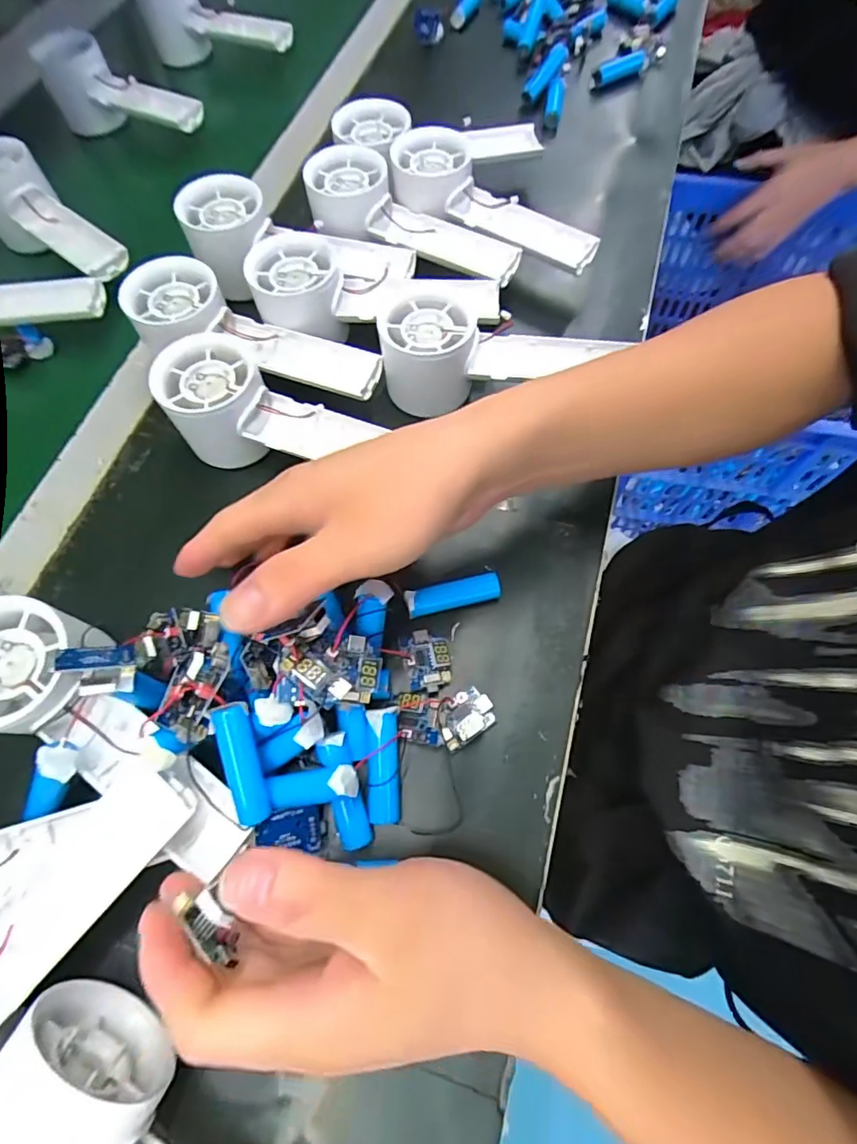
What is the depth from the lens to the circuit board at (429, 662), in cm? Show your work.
Edge pixels: (426, 630), (426, 693)
Physical span parallel to the image plane ≈ 3.2 cm
Span in pixels = 693 − 630 = 63 px
Focal length ≈ 530 px
Depth = focal length × physical span ÷ span in pixels = 530 × 3.2 ÷ 63 = 26.9 cm
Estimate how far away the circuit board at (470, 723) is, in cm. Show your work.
Edge pixels: (440, 734), (492, 703)
Physical span parallel to the image plane ≈ 3.0 cm
Span in pixels = √((492 − 440)² + (734 − 703)²) = 61 px
Depth = focal length × physical span ÷ span in pixels = 530 × 3.0 ÷ 61 = 26.1 cm
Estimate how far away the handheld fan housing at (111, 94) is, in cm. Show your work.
Edge pixels: (39, 40), (192, 133)
Physical span parallel to the image plane ≈ 15.9 cm
Span in pixels = √((192 − 39)² + (133 − 40)²) = 179 px
Depth = focal length × physical span ÷ span in pixels = 530 × 15.9 ÷ 179 = 47.1 cm
